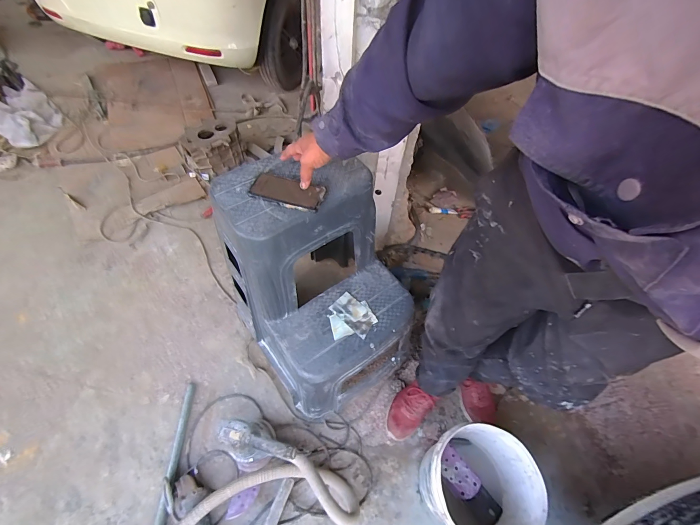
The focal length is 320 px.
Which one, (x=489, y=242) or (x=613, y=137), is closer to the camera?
(x=613, y=137)

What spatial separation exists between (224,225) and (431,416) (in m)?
0.895

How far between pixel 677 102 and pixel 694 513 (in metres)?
0.906

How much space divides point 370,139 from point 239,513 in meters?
1.011

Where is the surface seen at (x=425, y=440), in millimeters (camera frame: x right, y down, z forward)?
(243, 574, 1039)

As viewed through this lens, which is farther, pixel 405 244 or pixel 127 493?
pixel 405 244

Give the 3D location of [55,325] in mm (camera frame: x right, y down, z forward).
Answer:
(-1118, 239, 1224)

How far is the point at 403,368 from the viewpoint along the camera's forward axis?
1.148m

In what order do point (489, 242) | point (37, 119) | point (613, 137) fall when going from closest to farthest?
point (613, 137)
point (489, 242)
point (37, 119)

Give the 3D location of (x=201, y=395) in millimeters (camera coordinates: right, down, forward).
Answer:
(-499, 445, 1081)

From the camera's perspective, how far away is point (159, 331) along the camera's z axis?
1.181 metres

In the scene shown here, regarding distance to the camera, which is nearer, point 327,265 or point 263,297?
point 263,297

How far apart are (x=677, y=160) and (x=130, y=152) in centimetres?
213.3

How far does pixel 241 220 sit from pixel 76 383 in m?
0.952

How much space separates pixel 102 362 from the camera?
110.3cm

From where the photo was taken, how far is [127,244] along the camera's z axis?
4.604 ft

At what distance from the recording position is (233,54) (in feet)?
5.563

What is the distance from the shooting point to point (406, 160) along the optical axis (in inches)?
40.61

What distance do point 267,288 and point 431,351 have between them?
0.440 meters

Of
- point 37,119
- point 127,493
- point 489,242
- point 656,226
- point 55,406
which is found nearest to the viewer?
point 656,226

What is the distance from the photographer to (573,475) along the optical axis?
39.87 inches

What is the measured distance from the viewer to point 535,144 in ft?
0.680

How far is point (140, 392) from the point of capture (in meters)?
1.076
